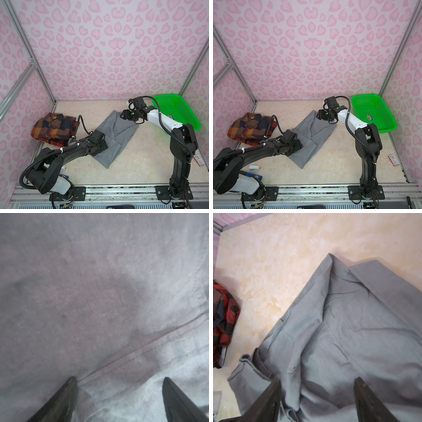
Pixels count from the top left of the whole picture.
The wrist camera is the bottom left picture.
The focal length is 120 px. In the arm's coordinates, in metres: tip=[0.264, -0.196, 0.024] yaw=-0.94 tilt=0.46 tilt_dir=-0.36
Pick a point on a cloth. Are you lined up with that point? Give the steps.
Cloth: pixel (118, 294)
Going straight down, the gripper lands at: (115, 380)
Offset right in the picture ≈ 0.005 m
Offset up in the picture ≈ 0.067 m
Picture right, in the arm's axes = (cos(yaw), sin(yaw)) = (cos(-0.94), sin(-0.94)) = (0.590, -0.808)
Picture up, in the arm's axes = (-sin(yaw), cos(yaw)) = (0.808, 0.590)
Move = offset right · picture right + offset up · picture up = 0.005 · (0.590, -0.808) + 0.067 · (0.808, 0.590) = (0.057, 0.035) m
New position = tip + move = (0.264, -0.196) + (0.057, 0.035) = (0.321, -0.161) m
Distance to move = √(0.057² + 0.035²) = 0.067 m
Lined up (within 0.02 m)? 0.067 ≥ 0.02, so no
